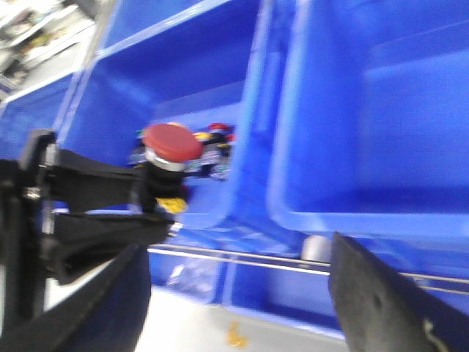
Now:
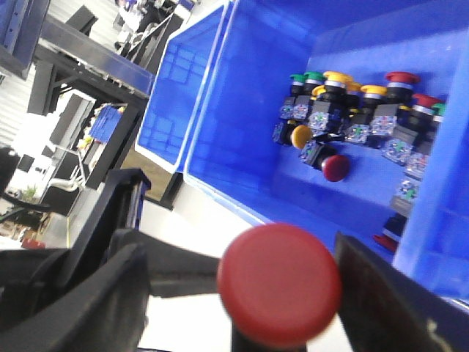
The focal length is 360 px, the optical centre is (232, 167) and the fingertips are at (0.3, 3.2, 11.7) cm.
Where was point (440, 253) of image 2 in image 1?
[247, 193]
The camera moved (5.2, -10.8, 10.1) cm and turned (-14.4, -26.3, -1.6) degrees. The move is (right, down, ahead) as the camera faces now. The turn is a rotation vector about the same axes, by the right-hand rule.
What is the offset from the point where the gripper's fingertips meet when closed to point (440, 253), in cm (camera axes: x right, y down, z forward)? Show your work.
In image 1: (247, 193)
Lens distortion: small
Corrected for the turn = (247, 193) rotated by (14.4, 26.3, 1.6) degrees = (432, 100)
Disparity in y = 100 - 253 = -153 px
Pixels from centre = 100 - 167 = -67 px
Depth = (focal length * move down - pixels from centre * move ahead) / disparity = (360 * (-10.8) - (-67) * 10.1) / (-153) = (-3888 - (-676.7)) / (-153) = -3211.3 / (-153) = 21.0 cm
Right of the camera ~ 12.0 cm
Down from the camera ~ 4.9 cm
From the fingertips = (right, down, depth) - fingertips = (12.0, 4.9, 21.0) - (0.3, 3.2, 11.7) = (11.7, 1.7, 9.3) cm
If I closed now, would that point be between the fingertips? no
